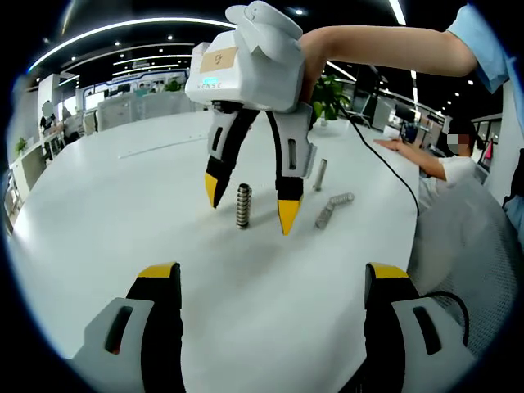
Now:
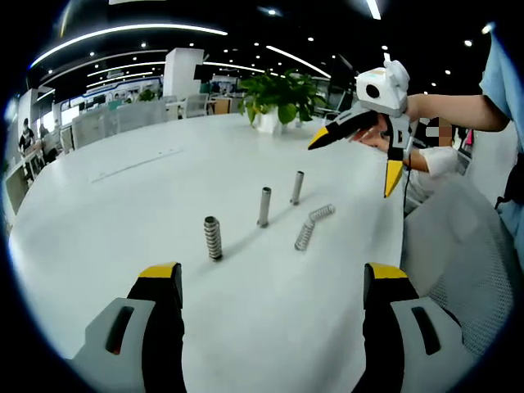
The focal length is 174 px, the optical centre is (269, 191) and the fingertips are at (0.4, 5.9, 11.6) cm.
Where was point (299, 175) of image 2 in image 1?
[322, 163]
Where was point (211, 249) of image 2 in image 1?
[240, 215]
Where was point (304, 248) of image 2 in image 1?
[323, 227]
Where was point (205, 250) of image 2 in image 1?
[234, 216]
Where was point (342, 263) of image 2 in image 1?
[354, 248]
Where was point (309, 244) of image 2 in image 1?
[328, 225]
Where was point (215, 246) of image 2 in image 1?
[245, 212]
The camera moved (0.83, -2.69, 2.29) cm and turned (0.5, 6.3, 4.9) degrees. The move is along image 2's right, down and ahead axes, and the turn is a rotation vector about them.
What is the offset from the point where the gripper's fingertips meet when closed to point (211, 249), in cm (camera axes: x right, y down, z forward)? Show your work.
Same point in image 1: (240, 215)
Lens distortion: too large to triangulate
Depth by eye ~ 16.7 cm
Right of the camera ~ -6.1 cm
Down from the camera ~ 6.0 cm
Offset = (right, down, depth) - fingertips = (-6.1, 6.0, 16.7) - (0.4, 5.9, 11.6) = (-6.5, 0.1, 5.1) cm
Between the fingers? no
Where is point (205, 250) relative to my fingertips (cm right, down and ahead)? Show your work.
Same point in image 1: (234, 216)
Lens distortion: too large to triangulate
Depth by eye ~ 18.7 cm
Right of the camera ~ -7.5 cm
Down from the camera ~ 6.9 cm
Offset = (right, down, depth) - fingertips = (-7.5, 6.9, 18.7) - (0.4, 5.9, 11.6) = (-7.9, 1.0, 7.1) cm
Between the fingers? no
